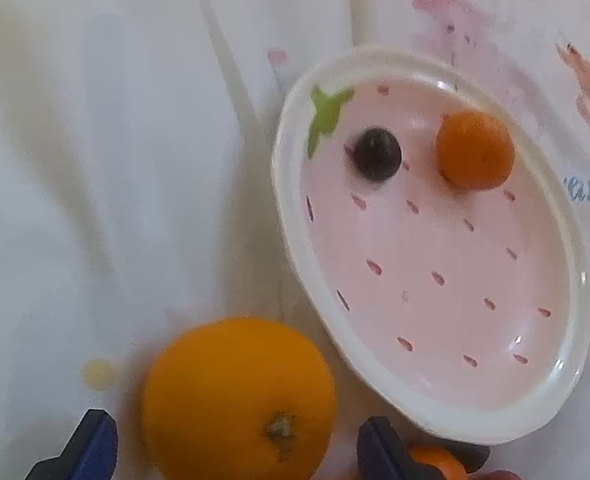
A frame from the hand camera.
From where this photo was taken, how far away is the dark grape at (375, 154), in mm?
204 mm.
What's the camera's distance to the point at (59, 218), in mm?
131 mm.
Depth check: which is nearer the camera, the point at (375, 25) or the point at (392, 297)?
The point at (392, 297).
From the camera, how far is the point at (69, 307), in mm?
124 mm.
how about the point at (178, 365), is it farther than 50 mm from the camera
Yes.
